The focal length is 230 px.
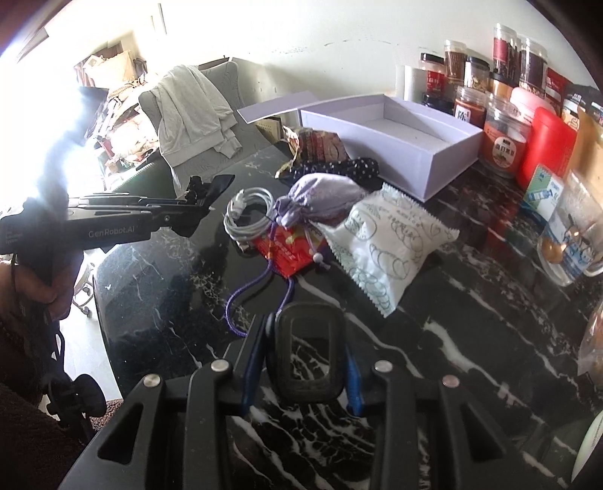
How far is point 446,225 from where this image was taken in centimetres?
20.3

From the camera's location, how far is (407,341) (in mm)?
140

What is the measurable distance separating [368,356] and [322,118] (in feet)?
0.99

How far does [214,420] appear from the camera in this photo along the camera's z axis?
5.1 cm

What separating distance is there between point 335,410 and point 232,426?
0.07 meters

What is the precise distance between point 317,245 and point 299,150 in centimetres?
13.4

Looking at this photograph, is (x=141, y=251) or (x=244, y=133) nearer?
(x=141, y=251)

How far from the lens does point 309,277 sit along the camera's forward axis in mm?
182

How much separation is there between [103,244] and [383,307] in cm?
17.9

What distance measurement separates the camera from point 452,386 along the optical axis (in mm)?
61

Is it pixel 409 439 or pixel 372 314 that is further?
pixel 372 314

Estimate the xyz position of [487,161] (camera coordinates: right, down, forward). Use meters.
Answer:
(0.315, -0.166, 0.265)

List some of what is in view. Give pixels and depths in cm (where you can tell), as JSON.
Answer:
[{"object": "white printed snack packet", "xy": [388, 241], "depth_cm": 14.6}, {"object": "red packet", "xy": [290, 250], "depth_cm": 19.2}, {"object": "coiled white cable", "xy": [248, 215]}, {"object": "lilac drawstring pouch", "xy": [320, 198], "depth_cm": 17.7}, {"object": "open white box", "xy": [395, 128], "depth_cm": 36.3}]

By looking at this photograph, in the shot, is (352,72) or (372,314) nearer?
(372,314)

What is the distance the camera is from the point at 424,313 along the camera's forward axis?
5.92 inches

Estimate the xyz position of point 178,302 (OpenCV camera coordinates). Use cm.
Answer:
(-10.6, 3.7, 17.9)

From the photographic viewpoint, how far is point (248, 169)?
1.011 ft

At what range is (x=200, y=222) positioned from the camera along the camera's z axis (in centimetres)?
24.5
